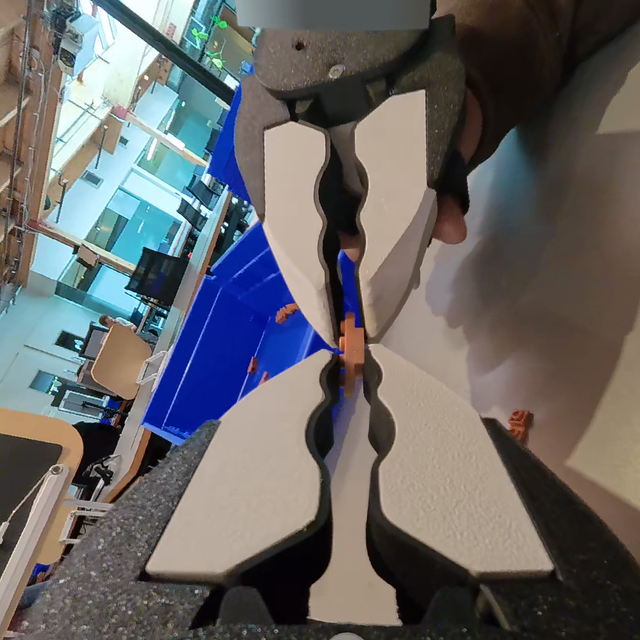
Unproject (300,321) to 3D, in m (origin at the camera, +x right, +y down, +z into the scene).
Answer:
(-0.019, 0.006, 0.491)

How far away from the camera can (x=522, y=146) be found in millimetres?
285

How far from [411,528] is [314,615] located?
0.23 metres

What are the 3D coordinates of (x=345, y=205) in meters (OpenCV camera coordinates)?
(0.013, -0.050, 0.194)

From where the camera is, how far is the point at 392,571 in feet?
0.21

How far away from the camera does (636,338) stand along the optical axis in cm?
15.7

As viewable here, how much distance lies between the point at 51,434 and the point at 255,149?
1.757 ft

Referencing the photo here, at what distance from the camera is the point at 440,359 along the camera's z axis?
252 millimetres

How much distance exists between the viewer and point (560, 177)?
9.46 inches

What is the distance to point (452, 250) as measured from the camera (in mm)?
298

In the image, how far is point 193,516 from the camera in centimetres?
7.0

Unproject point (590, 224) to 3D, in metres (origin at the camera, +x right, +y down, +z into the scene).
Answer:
(0.139, -0.047, 0.205)

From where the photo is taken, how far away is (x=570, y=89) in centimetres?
27.1

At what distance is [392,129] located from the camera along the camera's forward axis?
6.21 inches
